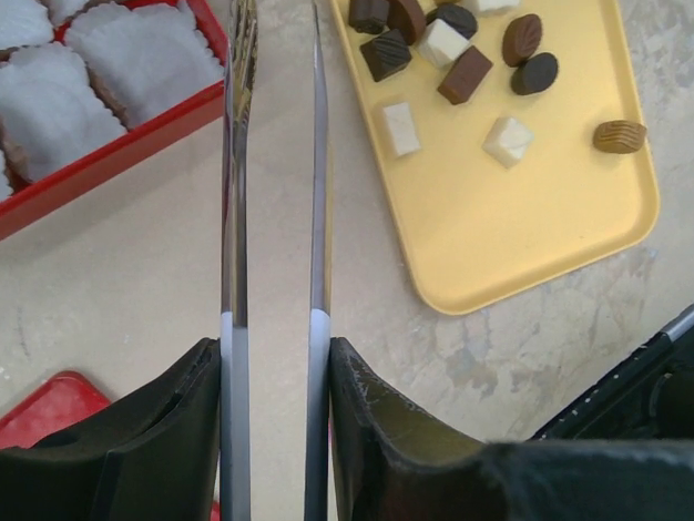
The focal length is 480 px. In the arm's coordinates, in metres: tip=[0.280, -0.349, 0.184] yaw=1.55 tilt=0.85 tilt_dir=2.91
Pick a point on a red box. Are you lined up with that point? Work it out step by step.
Red box: at (41, 196)
Spot straight below the gripper: (228, 304)
Gap right in the image ≈ -0.098 m
Gap up in the image ≈ 0.059 m
Image right, in the arm's axes = (cos(yaw), sin(yaw)) = (cos(1.55), sin(1.55)) = (0.021, 1.000)
Image up, in the arm's axes = (-sin(yaw), cos(yaw)) = (-1.000, 0.021)
Move = gap right · image right + gap up · image up = -0.098 · (0.021, 1.000) + 0.059 · (-1.000, 0.021) = (-0.061, -0.097) m
New position = tip + move = (0.280, -0.349) + (-0.061, -0.097) = (0.219, -0.446) m
Length of the move = √((-0.061)² + (-0.097)²) = 0.115 m
Lined up (within 0.02 m)? 0.115 ≥ 0.02, so no
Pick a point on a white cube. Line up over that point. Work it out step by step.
White cube: at (508, 140)
Spot straight below the gripper: (228, 304)
Gap right in the image ≈ 0.193 m
Gap up in the image ≈ 0.115 m
Image right, in the arm's axes = (cos(yaw), sin(yaw)) = (cos(1.55), sin(1.55)) = (0.021, 1.000)
Image up, in the arm's axes = (-sin(yaw), cos(yaw)) = (-1.000, 0.021)
Move = gap right · image right + gap up · image up = 0.193 · (0.021, 1.000) + 0.115 · (-1.000, 0.021) = (-0.111, 0.195) m
New position = tip + move = (0.280, -0.349) + (-0.111, 0.195) = (0.169, -0.154) m
Length of the move = √((-0.111)² + 0.195²) = 0.224 m
Lined up already (within 0.02 m)? 0.224 ≥ 0.02, so no
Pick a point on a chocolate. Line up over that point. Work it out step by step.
Chocolate: at (472, 65)
Spot straight below the gripper: (228, 304)
Gap right in the image ≈ 0.161 m
Gap up in the image ≈ 0.162 m
Image right, in the arm's axes = (cos(yaw), sin(yaw)) = (cos(1.55), sin(1.55)) = (0.021, 1.000)
Image up, in the arm's axes = (-sin(yaw), cos(yaw)) = (-1.000, 0.021)
Move = gap right · image right + gap up · image up = 0.161 · (0.021, 1.000) + 0.162 · (-1.000, 0.021) = (-0.159, 0.164) m
New position = tip + move = (0.280, -0.349) + (-0.159, 0.164) = (0.121, -0.185) m
Length of the move = √((-0.159)² + 0.164²) = 0.228 m
Lined up already (within 0.02 m)? 0.228 ≥ 0.02, so no
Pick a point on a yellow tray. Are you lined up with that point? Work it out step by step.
Yellow tray: at (501, 228)
Spot straight below the gripper: (228, 304)
Gap right in the image ≈ 0.201 m
Gap up in the image ≈ 0.054 m
Image right, in the arm's axes = (cos(yaw), sin(yaw)) = (cos(1.55), sin(1.55)) = (0.021, 1.000)
Image up, in the arm's axes = (-sin(yaw), cos(yaw)) = (-1.000, 0.021)
Move = gap right · image right + gap up · image up = 0.201 · (0.021, 1.000) + 0.054 · (-1.000, 0.021) = (-0.050, 0.202) m
New position = tip + move = (0.280, -0.349) + (-0.050, 0.202) = (0.230, -0.147) m
Length of the move = √((-0.050)² + 0.202²) = 0.208 m
Lined up (within 0.02 m)? 0.208 ≥ 0.02, so no
